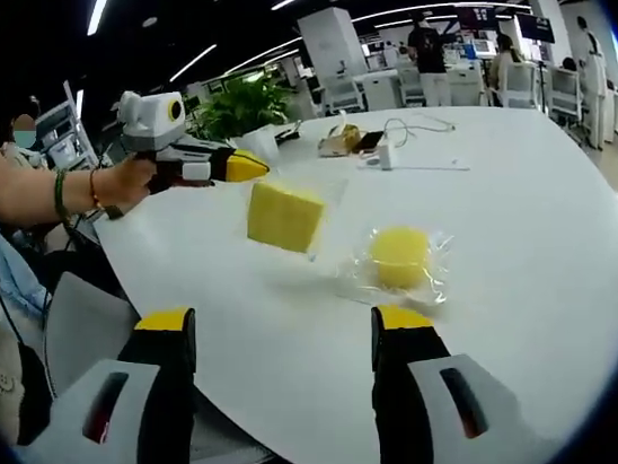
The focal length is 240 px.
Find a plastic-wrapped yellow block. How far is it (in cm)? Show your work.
Position in the image: (284, 218)
Edges: (249, 208), (317, 227)
Size in the image = √((317 − 249)² + (227 − 208)²) = 71 px
Real size ≈ 8.2 cm
Depth = focal length × real size ÷ size in the image = 240 × 8.2 ÷ 71 = 27.7 cm
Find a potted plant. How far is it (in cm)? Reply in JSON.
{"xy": [239, 114], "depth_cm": 69.5}
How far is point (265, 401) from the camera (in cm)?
19.4
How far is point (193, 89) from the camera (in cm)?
488.4
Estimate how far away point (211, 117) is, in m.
0.803
